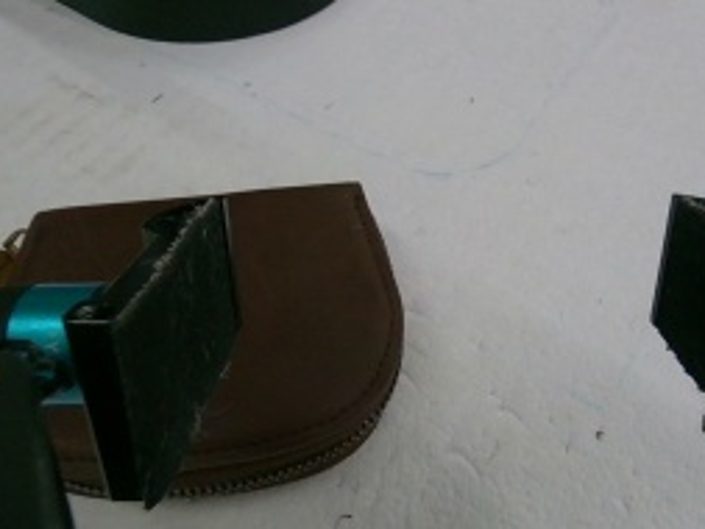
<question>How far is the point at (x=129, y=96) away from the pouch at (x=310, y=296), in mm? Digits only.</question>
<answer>150</answer>
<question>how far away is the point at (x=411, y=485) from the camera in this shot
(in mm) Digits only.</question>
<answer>156</answer>
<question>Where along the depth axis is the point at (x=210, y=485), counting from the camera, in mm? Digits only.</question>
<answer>143</answer>
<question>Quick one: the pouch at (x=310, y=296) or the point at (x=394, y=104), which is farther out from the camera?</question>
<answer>point at (x=394, y=104)</answer>
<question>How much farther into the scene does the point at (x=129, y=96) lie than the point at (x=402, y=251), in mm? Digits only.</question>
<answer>56</answer>
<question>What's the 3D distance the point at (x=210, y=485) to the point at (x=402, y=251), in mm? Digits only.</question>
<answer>96</answer>
